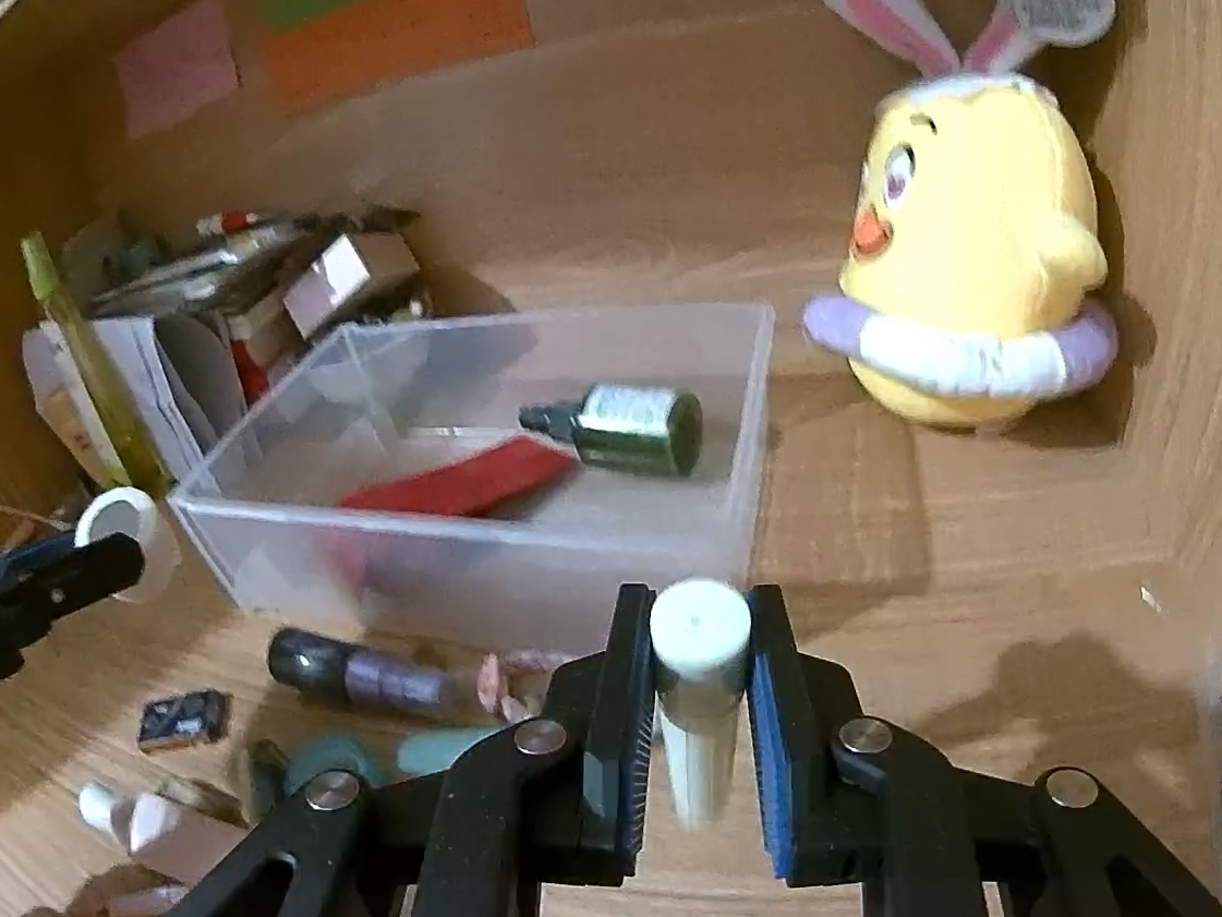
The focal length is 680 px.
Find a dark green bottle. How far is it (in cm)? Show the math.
Pixel: (621, 429)
Edges: (607, 468), (613, 384)
Size in the image = √((613 − 607)² + (468 − 384)²) = 84 px
Actual size ≈ 4.1 cm
Depth = focal length × actual size / size in the image = 680 × 4.1 / 84 = 33.2 cm
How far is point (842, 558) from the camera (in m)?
0.279
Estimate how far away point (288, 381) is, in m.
0.319
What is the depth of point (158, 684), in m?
0.249
